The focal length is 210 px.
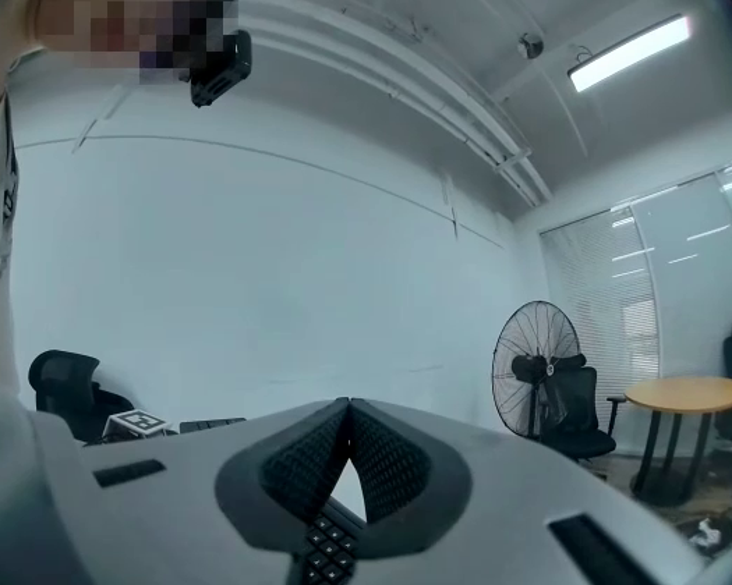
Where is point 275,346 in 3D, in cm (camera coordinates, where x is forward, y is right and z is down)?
(75.3, -34.9, 20.7)

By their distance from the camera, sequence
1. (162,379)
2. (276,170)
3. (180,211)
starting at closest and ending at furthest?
(162,379) → (180,211) → (276,170)

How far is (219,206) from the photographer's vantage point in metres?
0.709

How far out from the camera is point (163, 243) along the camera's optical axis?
1.893ft

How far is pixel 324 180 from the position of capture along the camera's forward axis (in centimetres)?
99.3

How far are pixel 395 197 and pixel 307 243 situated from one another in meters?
0.671

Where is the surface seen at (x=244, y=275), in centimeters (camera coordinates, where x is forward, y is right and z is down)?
(73.3, -46.4, -7.1)

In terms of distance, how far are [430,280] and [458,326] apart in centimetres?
38.7

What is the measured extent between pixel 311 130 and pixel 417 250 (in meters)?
0.935

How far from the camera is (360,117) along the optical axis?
1239 millimetres

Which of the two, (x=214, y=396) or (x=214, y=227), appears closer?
(x=214, y=396)

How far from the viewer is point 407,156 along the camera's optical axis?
1.406m

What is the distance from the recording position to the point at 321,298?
88.9cm

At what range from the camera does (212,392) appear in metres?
0.597

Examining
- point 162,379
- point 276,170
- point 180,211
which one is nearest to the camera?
point 162,379

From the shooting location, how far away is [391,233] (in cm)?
116.8

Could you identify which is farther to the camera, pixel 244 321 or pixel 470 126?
pixel 470 126

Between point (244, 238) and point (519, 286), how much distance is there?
8.425 feet

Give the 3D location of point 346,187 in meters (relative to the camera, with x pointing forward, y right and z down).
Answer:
(1.059, -0.098, -0.562)

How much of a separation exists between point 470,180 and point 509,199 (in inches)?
33.28

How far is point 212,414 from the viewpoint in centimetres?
57.9

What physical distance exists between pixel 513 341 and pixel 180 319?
157.3cm

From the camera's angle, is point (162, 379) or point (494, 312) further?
point (494, 312)
